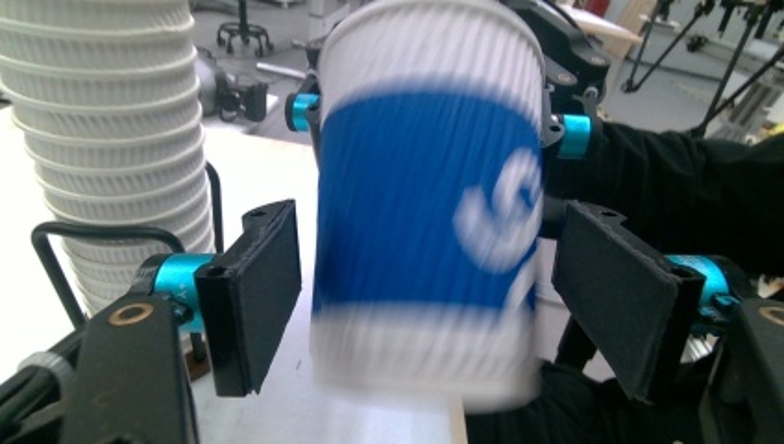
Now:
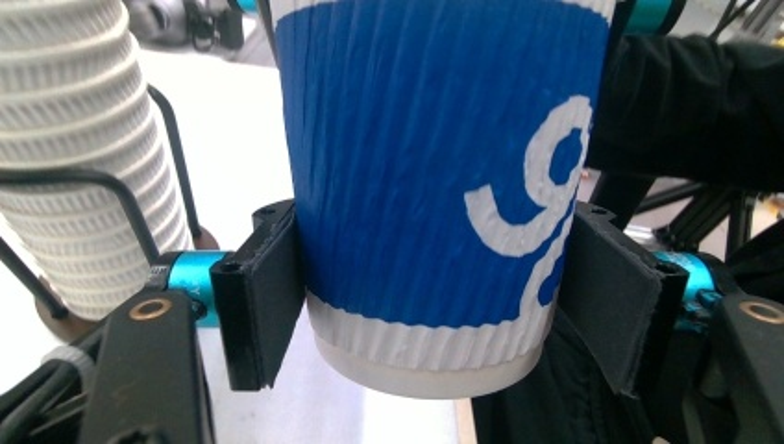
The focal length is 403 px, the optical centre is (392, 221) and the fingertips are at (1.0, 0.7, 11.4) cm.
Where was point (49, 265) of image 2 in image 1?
[99, 308]
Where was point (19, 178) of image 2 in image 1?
[99, 232]
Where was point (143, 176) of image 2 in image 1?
[192, 235]
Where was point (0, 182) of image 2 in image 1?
[85, 234]
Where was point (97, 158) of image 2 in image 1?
[161, 218]
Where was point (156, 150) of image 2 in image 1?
[204, 214]
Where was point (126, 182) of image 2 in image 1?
[180, 238]
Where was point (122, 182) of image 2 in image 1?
[178, 238]
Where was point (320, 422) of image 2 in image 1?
out of view
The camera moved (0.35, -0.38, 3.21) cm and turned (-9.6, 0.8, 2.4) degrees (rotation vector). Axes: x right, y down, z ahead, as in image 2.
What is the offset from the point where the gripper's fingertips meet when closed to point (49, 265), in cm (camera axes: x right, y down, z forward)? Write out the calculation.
In image 1: (99, 308)
Lens distortion: small
Corrected for the turn = (99, 308) rotated by (9.6, -0.8, -2.4) degrees = (100, 252)
Shift in x = 100 - 49 = 51 px
Pixels from centre = 100 - 392 = -292 px
Depth = (focal length * move right - pixels from centre * move ahead) / shift = (403 * 0.35 - (-292) * 3.21) / 51 = (141.05 - (-937.32)) / 51 = 1078.37 / 51 = 21.1 cm
Right of the camera ≈ -18.2 cm
Down from the camera ≈ 2.3 cm
From the fingertips = (right, down, depth) - fingertips = (-18.2, 2.3, 21.1) - (1.0, 0.7, 11.4) = (-19.2, 1.6, 9.7) cm
Is that point where the fingertips would close? no
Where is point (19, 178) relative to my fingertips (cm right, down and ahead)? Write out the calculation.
In image 1: (99, 232)
Lens distortion: small
Corrected for the turn = (99, 232) rotated by (9.6, -0.8, -2.4) degrees = (88, 177)
Shift in x = 88 - 19 = 69 px
Pixels from centre = 88 - 392 = -304 px
Depth = (focal length * move right - pixels from centre * move ahead) / shift = (403 * 0.35 - (-304) * 3.21) / 69 = (141.05 - (-975.84)) / 69 = 1116.89 / 69 = 16.2 cm
Right of the camera ≈ -15.2 cm
Down from the camera ≈ -1.8 cm
From the fingertips = (right, down, depth) - fingertips = (-15.2, -1.8, 16.2) - (1.0, 0.7, 11.4) = (-16.2, -2.5, 4.8) cm
Is that point where the fingertips would close? no
